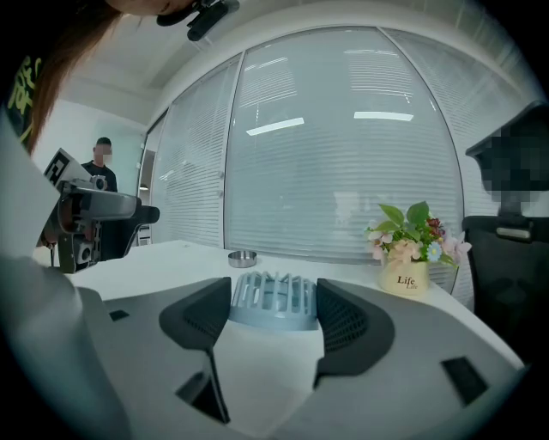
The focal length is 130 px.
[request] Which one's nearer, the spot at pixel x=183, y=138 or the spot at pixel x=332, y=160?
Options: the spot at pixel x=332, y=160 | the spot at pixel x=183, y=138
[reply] the spot at pixel x=332, y=160
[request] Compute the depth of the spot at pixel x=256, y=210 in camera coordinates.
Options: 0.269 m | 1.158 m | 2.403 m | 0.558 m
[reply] 0.558 m
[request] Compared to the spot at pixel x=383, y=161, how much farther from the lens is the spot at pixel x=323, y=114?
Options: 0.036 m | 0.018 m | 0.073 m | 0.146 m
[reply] 0.073 m
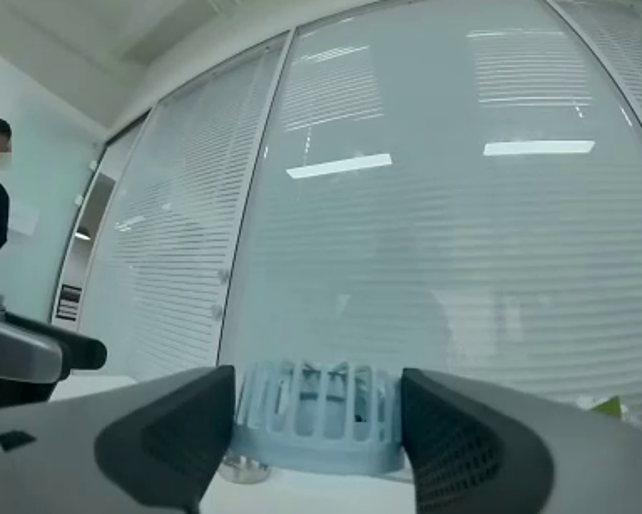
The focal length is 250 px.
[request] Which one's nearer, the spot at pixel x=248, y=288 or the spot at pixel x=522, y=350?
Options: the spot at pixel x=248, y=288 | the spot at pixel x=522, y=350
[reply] the spot at pixel x=522, y=350
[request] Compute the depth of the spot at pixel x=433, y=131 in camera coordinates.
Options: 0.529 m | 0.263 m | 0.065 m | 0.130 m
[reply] 0.529 m
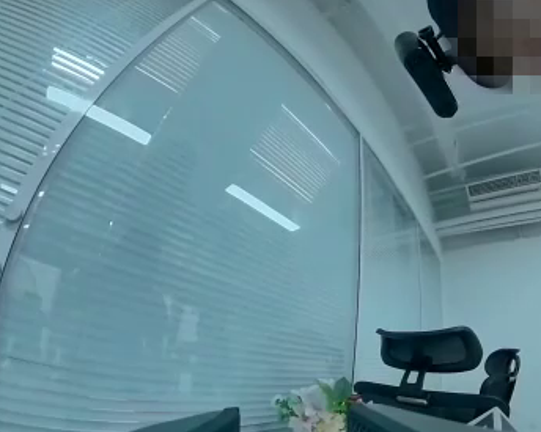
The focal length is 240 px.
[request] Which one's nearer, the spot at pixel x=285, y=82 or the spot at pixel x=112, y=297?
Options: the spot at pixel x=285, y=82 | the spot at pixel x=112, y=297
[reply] the spot at pixel x=112, y=297
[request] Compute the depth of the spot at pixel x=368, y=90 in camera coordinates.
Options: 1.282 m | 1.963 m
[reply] 1.963 m
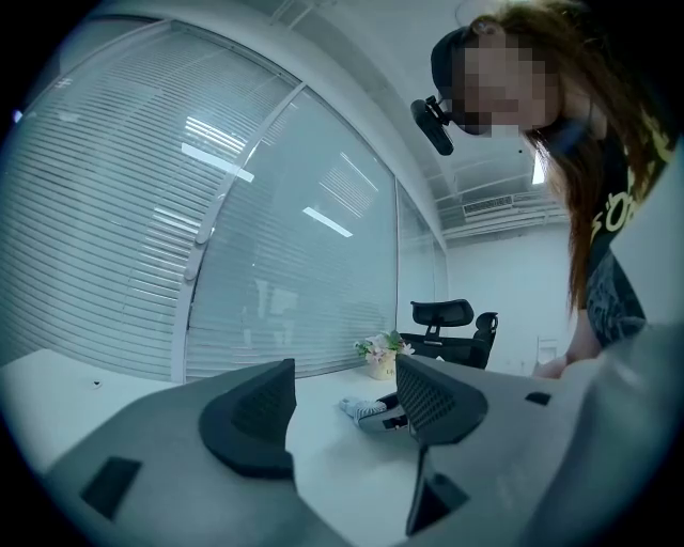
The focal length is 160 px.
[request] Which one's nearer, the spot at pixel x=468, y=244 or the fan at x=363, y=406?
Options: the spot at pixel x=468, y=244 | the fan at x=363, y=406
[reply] the fan at x=363, y=406
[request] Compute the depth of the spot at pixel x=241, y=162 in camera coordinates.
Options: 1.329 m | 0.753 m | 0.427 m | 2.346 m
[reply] 0.427 m
